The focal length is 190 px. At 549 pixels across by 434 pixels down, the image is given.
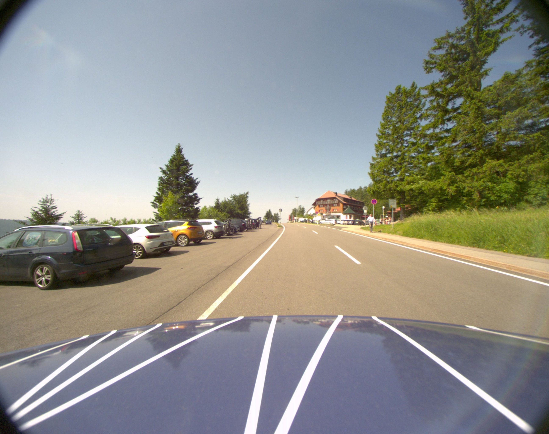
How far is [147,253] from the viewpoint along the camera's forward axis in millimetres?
7807

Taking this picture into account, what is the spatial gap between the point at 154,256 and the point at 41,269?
15.2 ft

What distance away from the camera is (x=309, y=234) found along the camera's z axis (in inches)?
711

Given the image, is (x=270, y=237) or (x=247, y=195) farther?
(x=247, y=195)

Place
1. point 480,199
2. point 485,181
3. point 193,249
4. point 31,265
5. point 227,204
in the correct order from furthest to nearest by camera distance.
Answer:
point 227,204 > point 480,199 > point 485,181 > point 193,249 > point 31,265

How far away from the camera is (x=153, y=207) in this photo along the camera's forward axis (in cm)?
2321

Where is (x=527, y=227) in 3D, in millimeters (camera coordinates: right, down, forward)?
(9995, 349, 7647)

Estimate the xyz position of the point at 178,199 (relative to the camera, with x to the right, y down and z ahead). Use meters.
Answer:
(-11.54, -2.37, 22.87)

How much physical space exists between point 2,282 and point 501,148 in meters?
29.5

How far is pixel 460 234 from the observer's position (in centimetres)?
1021

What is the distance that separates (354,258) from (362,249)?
263cm

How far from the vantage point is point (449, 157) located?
17.8 metres

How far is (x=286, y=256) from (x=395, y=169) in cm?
2629

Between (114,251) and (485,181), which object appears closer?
(114,251)

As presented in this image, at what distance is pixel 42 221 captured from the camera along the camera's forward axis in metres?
18.4

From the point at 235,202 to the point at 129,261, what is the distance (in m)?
48.3

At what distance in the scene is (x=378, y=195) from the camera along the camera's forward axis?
26.4 m

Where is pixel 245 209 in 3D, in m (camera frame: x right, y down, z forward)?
(-8.40, -2.71, 53.14)

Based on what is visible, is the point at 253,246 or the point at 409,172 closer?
the point at 253,246

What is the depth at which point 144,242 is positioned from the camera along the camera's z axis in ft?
25.7

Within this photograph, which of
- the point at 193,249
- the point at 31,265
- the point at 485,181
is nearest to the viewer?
the point at 31,265

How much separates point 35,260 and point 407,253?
12.1 m

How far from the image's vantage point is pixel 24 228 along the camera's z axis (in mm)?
17140
